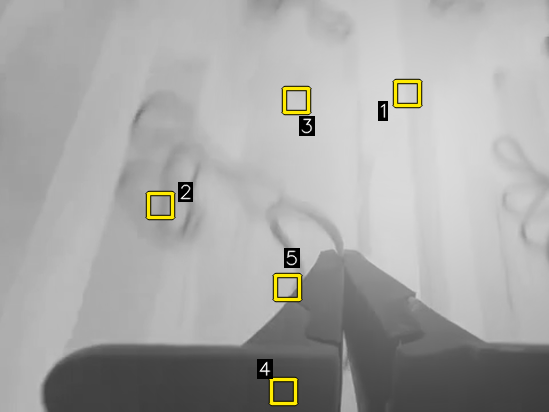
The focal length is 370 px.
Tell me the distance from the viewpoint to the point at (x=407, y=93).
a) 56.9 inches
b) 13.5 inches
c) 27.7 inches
b)
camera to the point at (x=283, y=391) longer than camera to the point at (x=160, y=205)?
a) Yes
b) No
b)
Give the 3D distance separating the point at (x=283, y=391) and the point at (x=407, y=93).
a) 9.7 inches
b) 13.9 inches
b)
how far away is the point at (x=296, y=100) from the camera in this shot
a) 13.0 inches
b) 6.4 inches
a)
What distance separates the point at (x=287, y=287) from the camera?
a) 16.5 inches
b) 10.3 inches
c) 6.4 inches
b)
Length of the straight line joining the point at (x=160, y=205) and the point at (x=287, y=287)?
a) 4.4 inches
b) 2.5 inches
a)
